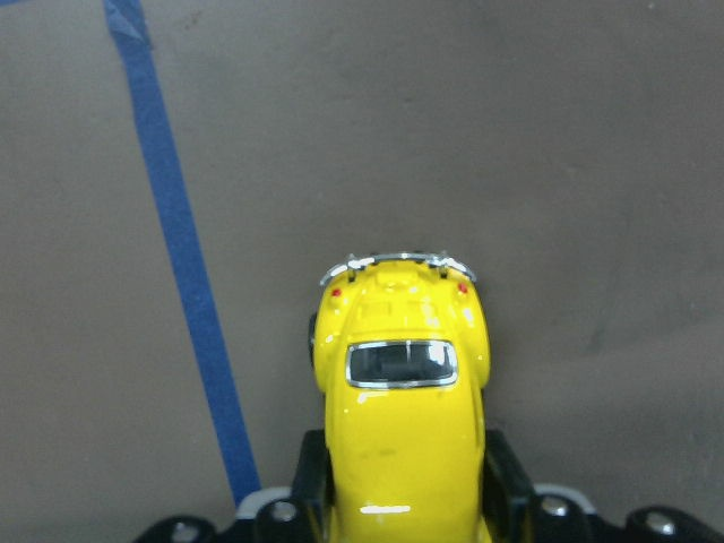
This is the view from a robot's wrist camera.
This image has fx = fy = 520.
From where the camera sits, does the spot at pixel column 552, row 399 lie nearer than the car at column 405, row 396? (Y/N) N.
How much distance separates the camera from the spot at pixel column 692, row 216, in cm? I'd estimate 14.3 cm.
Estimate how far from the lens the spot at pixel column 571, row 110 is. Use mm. The depth is 140 mm.
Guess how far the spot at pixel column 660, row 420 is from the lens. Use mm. About 155 mm.
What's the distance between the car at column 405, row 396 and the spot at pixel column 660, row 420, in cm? Straight line: 8.3 cm.
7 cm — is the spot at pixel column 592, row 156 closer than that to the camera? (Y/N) N.
